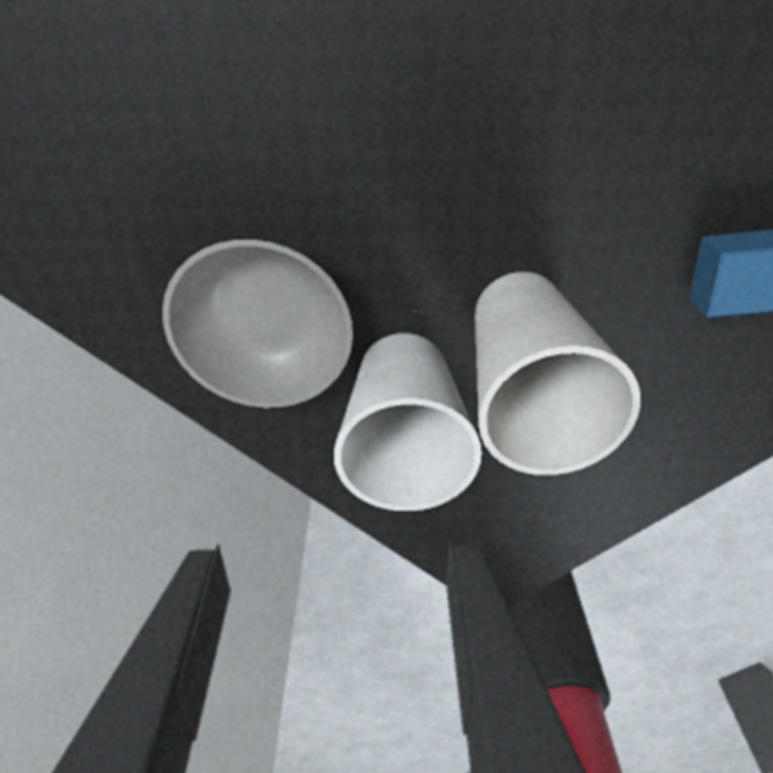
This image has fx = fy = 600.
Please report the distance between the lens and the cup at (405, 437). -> The cup at (405, 437) sits 35.5 cm from the camera.
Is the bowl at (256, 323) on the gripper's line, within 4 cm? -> no
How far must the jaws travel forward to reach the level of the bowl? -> For the fingertips to be even with the bowl, the arm must advance 22.5 cm.
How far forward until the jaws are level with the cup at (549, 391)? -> Only counting the approach direction, the cup at (549, 391) is forward of the fingertip plane by 18.0 cm.
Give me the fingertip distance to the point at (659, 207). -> Distance from the claw tips to the point at (659, 207) is estimated at 27.5 cm.
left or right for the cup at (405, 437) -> With the gripper as reference, the cup at (405, 437) sits to the right.
